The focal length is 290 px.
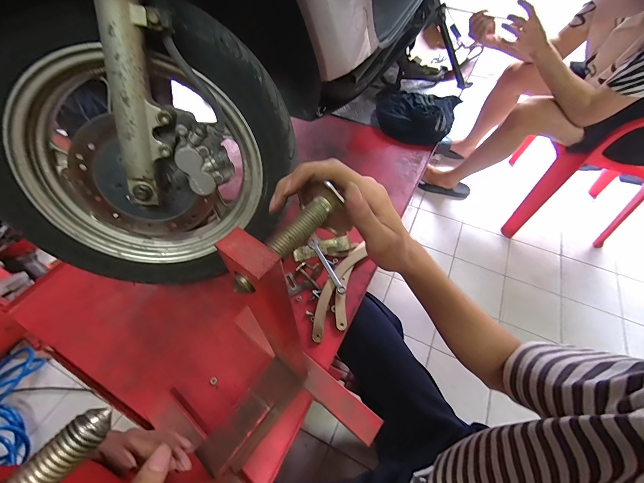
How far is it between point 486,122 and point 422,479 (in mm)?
1419

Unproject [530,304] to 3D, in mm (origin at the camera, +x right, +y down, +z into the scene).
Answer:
(802, 243, 1106)

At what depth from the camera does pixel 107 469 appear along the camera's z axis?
0.636ft

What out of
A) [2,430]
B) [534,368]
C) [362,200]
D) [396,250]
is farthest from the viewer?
[2,430]

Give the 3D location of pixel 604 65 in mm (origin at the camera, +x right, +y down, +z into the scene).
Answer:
(964, -601, 982)

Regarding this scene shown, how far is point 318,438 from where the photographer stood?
0.84 m

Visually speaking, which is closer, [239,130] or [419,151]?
[239,130]

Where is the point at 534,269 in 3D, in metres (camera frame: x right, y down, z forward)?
(0.881, 0.117, 1.192)

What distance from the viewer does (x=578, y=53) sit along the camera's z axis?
1.02 meters

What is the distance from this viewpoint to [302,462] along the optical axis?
2.644 feet

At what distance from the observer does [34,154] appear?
401mm

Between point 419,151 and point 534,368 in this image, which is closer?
point 534,368

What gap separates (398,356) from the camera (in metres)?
0.57

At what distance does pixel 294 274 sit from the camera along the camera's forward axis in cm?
60.2

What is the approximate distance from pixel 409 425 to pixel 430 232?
3.010ft

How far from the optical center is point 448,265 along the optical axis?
3.893 ft

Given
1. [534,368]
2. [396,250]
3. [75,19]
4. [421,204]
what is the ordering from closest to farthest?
[396,250] → [534,368] → [75,19] → [421,204]

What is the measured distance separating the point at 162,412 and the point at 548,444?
1.610 ft

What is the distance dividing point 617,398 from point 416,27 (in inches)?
31.45

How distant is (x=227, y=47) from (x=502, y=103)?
1.28m

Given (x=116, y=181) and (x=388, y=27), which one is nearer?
(x=116, y=181)

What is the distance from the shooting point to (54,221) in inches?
17.15

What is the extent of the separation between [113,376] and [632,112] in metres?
1.42
